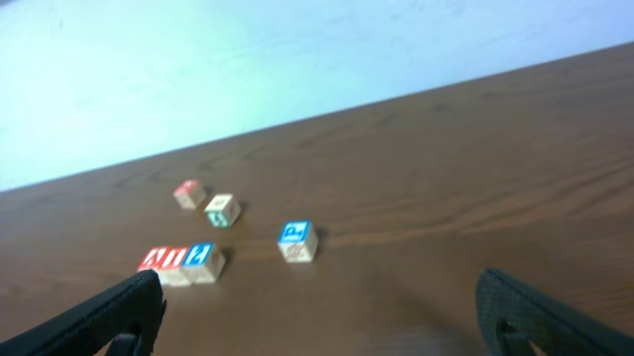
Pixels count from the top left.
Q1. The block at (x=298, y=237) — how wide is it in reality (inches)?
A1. About 1.6 inches

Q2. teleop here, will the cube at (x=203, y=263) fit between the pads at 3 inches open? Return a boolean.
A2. True

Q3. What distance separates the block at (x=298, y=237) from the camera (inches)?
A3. About 12.7 inches

